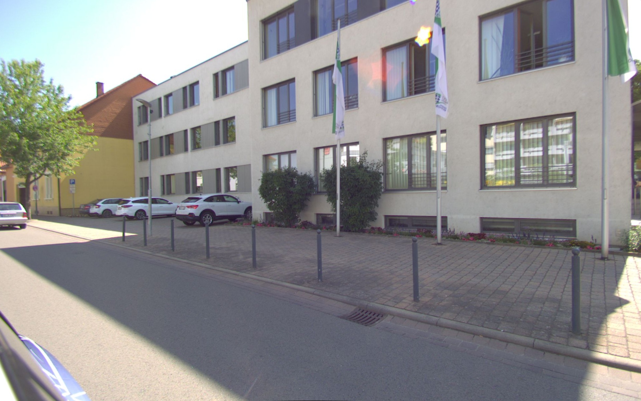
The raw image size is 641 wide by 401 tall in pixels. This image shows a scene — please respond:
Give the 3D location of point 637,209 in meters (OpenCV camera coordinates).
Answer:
(7.71, 0.24, 7.99)

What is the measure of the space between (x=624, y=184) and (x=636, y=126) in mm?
1376

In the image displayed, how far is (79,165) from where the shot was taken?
2911 cm

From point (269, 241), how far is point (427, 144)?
625cm

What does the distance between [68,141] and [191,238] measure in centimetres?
1903

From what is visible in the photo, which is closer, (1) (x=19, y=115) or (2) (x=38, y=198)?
(1) (x=19, y=115)

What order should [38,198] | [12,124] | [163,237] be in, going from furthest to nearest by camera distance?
[38,198] → [12,124] → [163,237]

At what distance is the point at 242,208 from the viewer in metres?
17.9

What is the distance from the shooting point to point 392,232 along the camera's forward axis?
1110 cm

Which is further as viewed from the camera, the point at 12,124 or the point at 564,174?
the point at 12,124

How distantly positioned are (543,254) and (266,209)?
11.8 metres

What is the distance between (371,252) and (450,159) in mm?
4613

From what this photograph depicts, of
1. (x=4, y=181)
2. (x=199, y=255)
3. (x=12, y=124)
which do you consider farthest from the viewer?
(x=4, y=181)

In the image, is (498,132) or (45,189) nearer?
(498,132)

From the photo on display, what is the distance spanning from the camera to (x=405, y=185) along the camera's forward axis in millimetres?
12517

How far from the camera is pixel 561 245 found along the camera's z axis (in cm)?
808

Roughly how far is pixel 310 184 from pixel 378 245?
19.4 ft

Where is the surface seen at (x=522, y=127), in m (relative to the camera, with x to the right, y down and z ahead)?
(6.13, -2.06, 9.84)

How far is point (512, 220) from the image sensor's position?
1017cm

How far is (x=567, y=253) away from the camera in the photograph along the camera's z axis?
7370 millimetres

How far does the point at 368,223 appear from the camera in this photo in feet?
39.6

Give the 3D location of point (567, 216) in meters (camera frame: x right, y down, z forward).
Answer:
(6.72, 0.44, 8.88)

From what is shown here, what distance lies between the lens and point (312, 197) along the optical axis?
1447 cm
